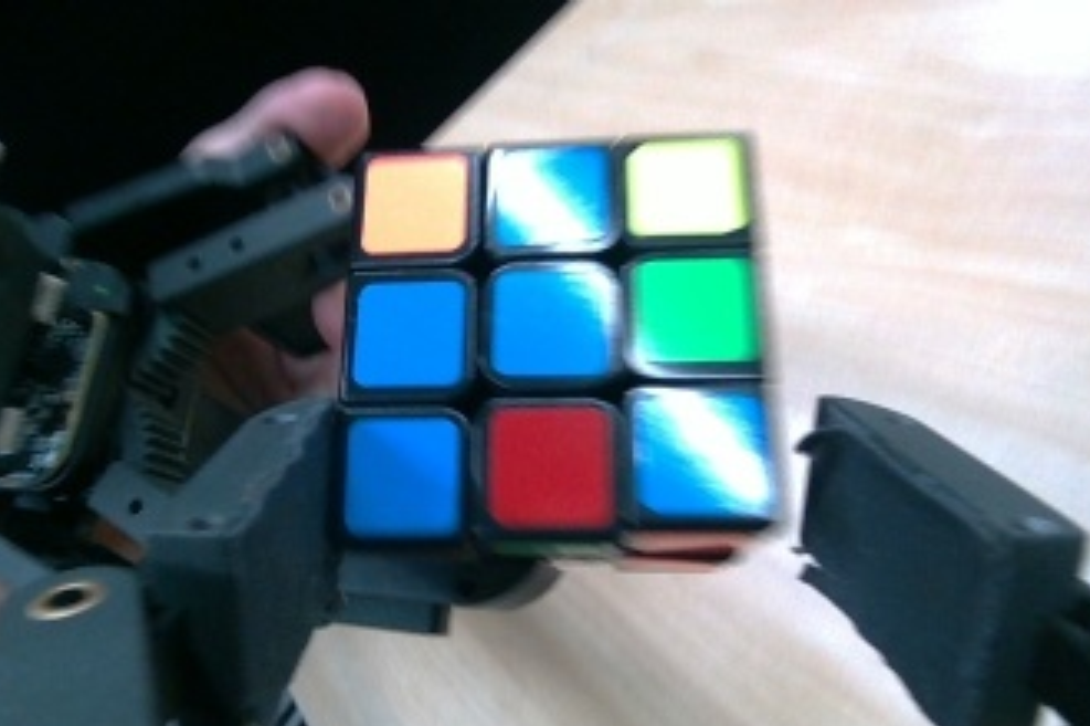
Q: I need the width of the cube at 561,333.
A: 0.061 m
